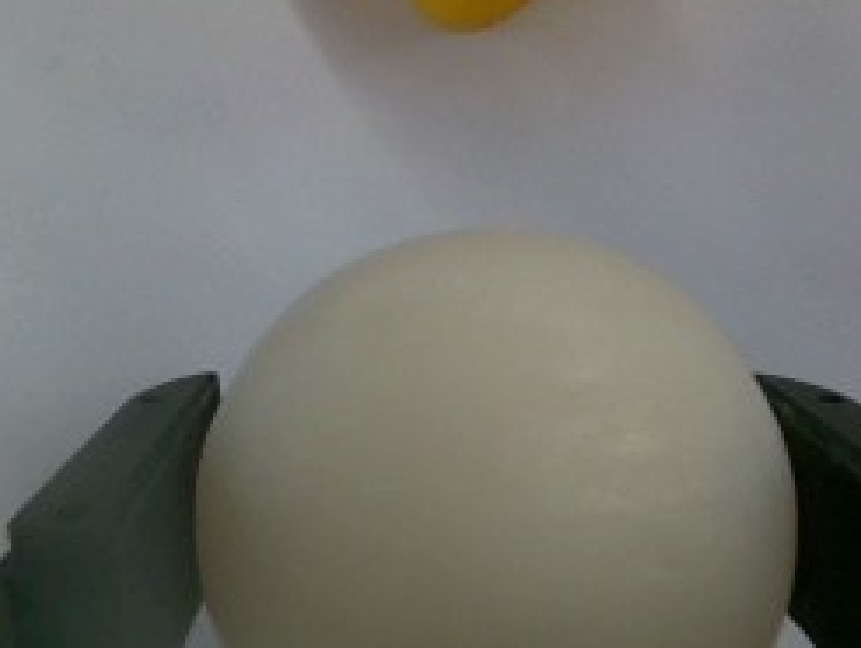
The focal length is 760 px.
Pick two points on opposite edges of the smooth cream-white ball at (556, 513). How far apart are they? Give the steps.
Actual size ≈ 6.3 cm
Endpoints: (201, 513), (792, 513)
Apparent size = 792 - 201 = 591 px
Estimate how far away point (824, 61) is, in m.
0.164
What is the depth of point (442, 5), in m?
0.155
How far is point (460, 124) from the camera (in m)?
0.162
